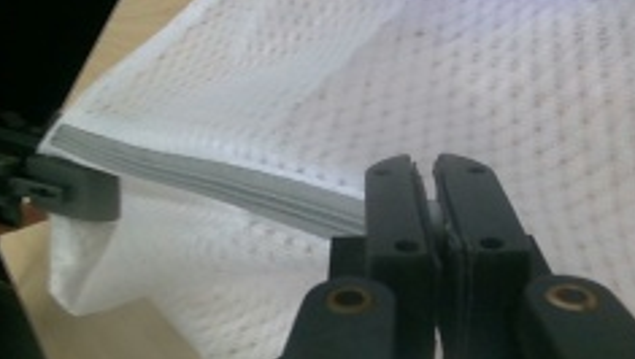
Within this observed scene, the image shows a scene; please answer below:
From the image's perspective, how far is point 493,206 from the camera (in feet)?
0.268

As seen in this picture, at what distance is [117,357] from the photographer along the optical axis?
0.318 metres

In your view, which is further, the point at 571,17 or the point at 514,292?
the point at 571,17

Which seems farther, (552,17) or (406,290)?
(552,17)

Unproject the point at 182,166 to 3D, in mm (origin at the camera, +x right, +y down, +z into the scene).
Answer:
(-41, -4, 185)

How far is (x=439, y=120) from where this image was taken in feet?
0.607

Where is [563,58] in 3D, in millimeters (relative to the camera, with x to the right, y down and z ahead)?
(75, -37, 173)

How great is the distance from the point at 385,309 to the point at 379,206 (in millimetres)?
23

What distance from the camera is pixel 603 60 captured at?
6.46 inches

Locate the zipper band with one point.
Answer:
[206,182]

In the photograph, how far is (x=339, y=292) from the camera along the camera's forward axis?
0.229ft

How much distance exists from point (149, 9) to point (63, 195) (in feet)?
0.932

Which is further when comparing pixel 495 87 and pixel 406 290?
pixel 495 87

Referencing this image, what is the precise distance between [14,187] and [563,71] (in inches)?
7.71

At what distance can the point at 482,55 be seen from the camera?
0.191m

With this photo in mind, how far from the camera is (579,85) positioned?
16.7 cm

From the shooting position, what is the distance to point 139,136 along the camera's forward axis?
20.3 centimetres
